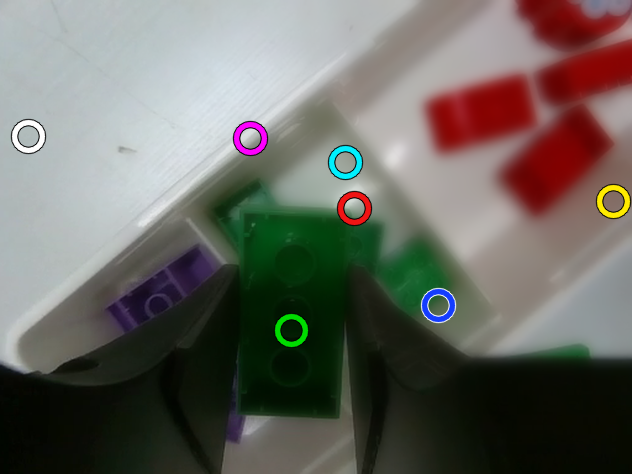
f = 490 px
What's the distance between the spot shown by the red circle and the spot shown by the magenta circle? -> 107 mm.
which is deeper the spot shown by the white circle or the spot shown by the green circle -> The spot shown by the white circle.
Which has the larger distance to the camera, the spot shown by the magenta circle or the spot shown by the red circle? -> The spot shown by the red circle.
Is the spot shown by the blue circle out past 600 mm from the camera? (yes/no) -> No.
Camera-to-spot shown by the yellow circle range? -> 249 mm.
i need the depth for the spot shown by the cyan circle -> 285 mm.
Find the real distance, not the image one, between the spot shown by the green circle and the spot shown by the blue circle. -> 156 mm.
